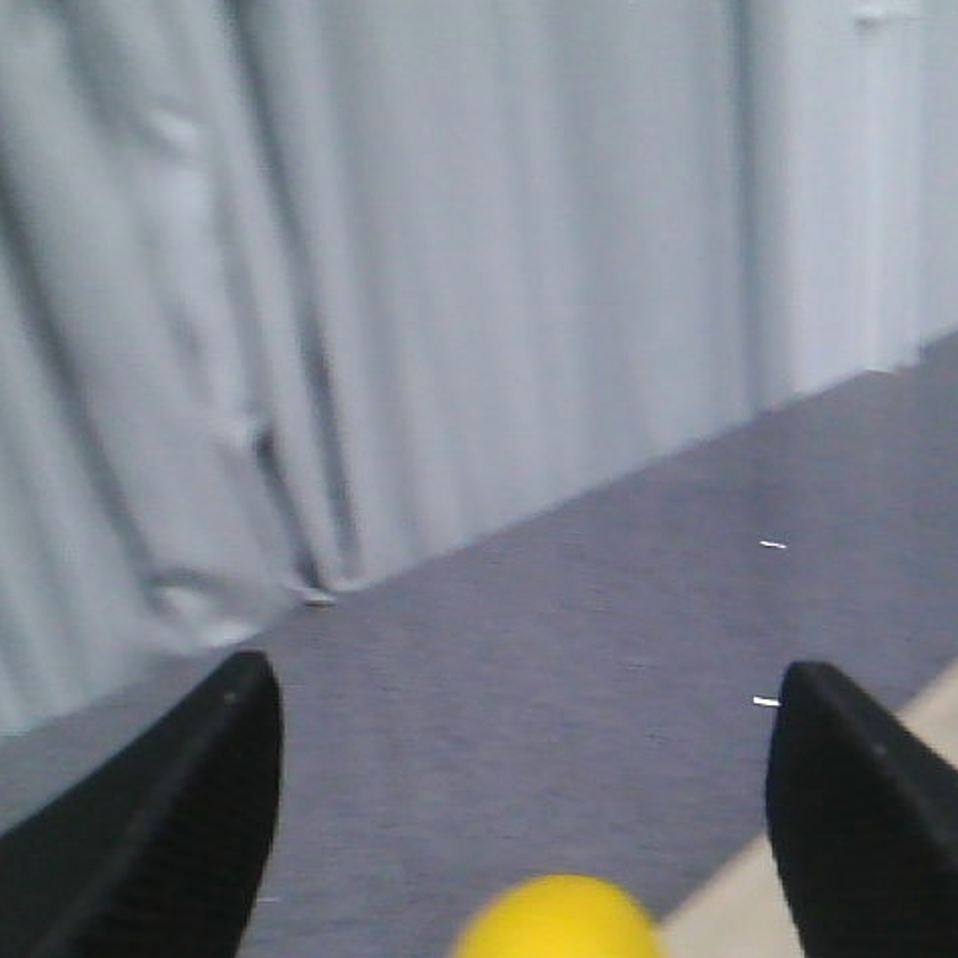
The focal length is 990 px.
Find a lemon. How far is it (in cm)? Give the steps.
Location: (556, 926)
Edge pixels: (473, 921), (651, 921)
Apparent span = 651 - 473 = 178 px
Physical span ≈ 6.0 cm
Depth = focal length * physical span / apparent span = 990 * 6.0 / 178 = 33.4 cm
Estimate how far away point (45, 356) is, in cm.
50.6
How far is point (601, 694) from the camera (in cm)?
55.4
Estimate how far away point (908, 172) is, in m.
1.01
